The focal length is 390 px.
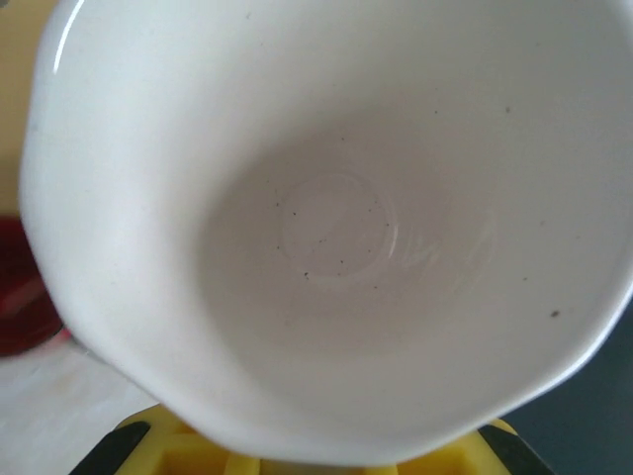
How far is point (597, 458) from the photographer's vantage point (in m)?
0.405

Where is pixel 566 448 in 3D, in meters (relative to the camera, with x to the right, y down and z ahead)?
(0.281, 0.228, 0.422)

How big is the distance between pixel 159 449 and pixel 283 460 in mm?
18

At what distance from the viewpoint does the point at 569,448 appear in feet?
1.380

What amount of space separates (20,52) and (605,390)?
0.706 meters

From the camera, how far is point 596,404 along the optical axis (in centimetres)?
44.4

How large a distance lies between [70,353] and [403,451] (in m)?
0.323

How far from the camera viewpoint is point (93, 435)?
0.964 feet

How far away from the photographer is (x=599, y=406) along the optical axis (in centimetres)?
44.1

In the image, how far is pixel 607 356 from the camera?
0.479 m

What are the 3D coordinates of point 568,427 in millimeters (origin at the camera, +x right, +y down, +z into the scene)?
(294, 212, 437)

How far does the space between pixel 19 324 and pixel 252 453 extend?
30.6 cm

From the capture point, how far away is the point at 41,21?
14.22 inches

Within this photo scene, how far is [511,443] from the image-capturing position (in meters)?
0.058

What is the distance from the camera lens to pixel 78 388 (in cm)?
29.8

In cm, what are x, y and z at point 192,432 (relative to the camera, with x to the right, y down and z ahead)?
(-1.8, 3.0, 6.1)
